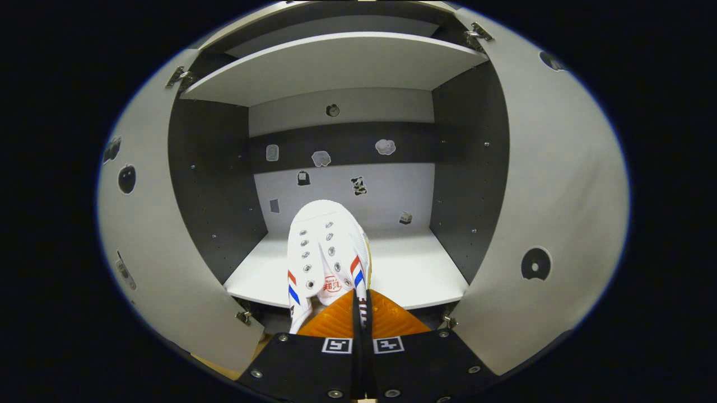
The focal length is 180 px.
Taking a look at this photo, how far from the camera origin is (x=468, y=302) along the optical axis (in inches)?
8.66

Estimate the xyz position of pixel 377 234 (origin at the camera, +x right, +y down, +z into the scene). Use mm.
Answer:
(50, 87, 482)

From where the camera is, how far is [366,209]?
1.546 ft

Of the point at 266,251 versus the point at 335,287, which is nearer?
the point at 335,287

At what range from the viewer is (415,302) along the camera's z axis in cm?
25.0

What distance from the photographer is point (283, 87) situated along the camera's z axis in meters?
0.278

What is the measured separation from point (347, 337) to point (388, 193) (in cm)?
40.5

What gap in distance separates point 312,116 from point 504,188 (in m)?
0.419

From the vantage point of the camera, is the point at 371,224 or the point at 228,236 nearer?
the point at 228,236

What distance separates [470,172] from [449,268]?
0.222 m

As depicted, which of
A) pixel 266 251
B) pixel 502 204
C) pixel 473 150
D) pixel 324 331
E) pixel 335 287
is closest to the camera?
pixel 324 331

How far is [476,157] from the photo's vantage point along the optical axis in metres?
0.231

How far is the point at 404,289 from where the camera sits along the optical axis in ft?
0.931

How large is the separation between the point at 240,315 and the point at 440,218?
559mm

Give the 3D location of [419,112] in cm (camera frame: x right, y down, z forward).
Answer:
(14.7, -25.6, 35.7)

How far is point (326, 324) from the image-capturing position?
0.084 m

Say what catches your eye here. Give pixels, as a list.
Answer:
- white shoe [325,252]

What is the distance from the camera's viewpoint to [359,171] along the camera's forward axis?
1.401 feet
